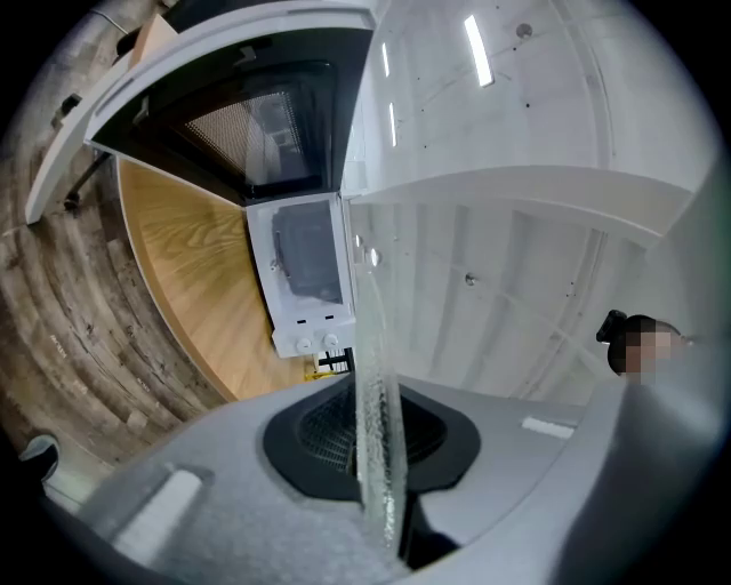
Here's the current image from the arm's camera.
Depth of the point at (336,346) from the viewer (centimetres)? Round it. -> 50 cm
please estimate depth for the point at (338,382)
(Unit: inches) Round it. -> 4 in
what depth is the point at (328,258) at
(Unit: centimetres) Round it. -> 49 cm
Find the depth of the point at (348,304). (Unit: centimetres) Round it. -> 51 cm
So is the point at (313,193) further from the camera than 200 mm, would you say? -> Yes
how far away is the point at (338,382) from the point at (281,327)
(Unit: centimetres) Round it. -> 47 cm
